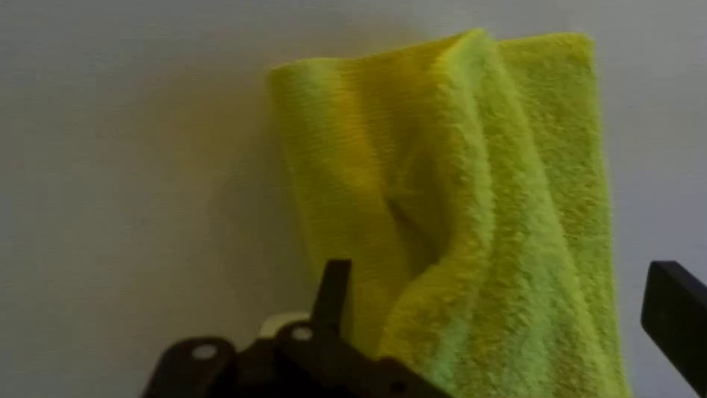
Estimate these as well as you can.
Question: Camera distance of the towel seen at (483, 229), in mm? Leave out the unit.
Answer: 166

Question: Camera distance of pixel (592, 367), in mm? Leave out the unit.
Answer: 190

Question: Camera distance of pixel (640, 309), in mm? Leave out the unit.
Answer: 213

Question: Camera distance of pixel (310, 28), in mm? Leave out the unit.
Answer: 199

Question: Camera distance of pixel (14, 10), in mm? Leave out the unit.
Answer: 193

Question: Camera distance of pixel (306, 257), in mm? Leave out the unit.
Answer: 204

